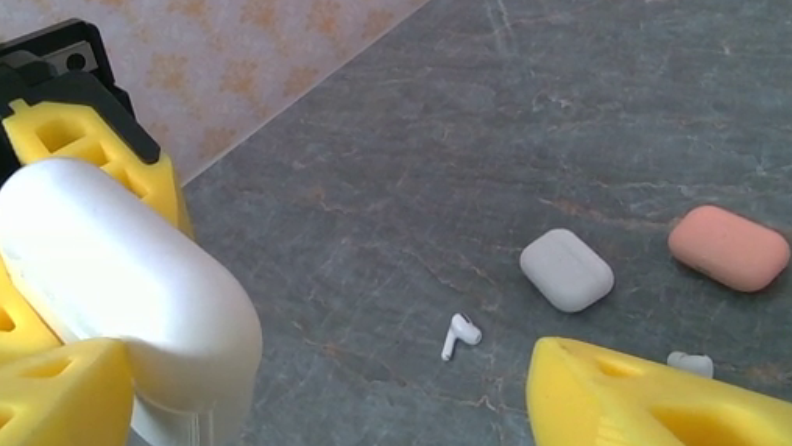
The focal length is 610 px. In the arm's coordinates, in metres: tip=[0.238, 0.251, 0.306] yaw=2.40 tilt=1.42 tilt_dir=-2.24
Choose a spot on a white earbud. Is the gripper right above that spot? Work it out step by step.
White earbud: at (460, 328)
Going straight down, the gripper lands: below the image
Offset right in the image ≈ -0.026 m
Offset up in the image ≈ 0.203 m
Image right, in the arm's axes = (cos(yaw), sin(yaw)) = (cos(2.40), sin(2.40)) = (-0.737, 0.675)
Image up, in the arm's axes = (-sin(yaw), cos(yaw)) = (-0.675, -0.737)
Move = offset right × image right + offset up × image up = -0.026 × (-0.737, 0.675) + 0.203 × (-0.675, -0.737) = (-0.118, -0.167) m
Goal = tip + move = (0.238, 0.251) + (-0.118, -0.167) = (0.120, 0.084) m
Distance to move = √((-0.118)² + (-0.167)²) = 0.204 m
Lined up (within 0.02 m)? 0.204 ≥ 0.02, so no
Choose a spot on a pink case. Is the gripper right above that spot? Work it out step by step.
Pink case: at (717, 242)
Going straight down, the gripper lands: below the image
Offset right in the image ≈ 0.142 m
Offset up in the image ≈ 0.208 m
Image right, in the arm's axes = (cos(yaw), sin(yaw)) = (cos(2.40), sin(2.40)) = (-0.737, 0.675)
Image up, in the arm's axes = (-sin(yaw), cos(yaw)) = (-0.675, -0.737)
Move = offset right × image right + offset up × image up = 0.142 × (-0.737, 0.675) + 0.208 × (-0.675, -0.737) = (-0.245, -0.057) m
Goal = tip + move = (0.238, 0.251) + (-0.245, -0.057) = (-0.007, 0.194) m
Distance to move = √((-0.245)² + (-0.057)²) = 0.252 m
Lined up (within 0.02 m)? 0.252 ≥ 0.02, so no
